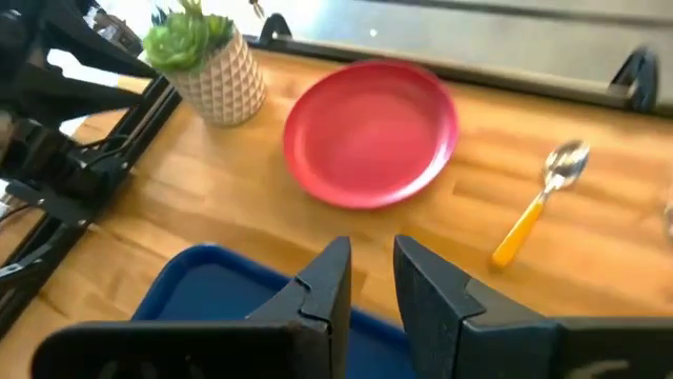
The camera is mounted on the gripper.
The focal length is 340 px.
In the real world, how wide is the plate at (370, 136)? (in inches) Just the number.
9.7
Out of the spoon at (566, 159) and the plate at (370, 136), which one is the farther away?
plate
How far is the plate at (370, 136) located from the tray at (211, 285)? (in inches) Just the number.
12.2
Tell me how far into the scene the tray sits, measured from the camera. (in inches) Just the number.
18.1
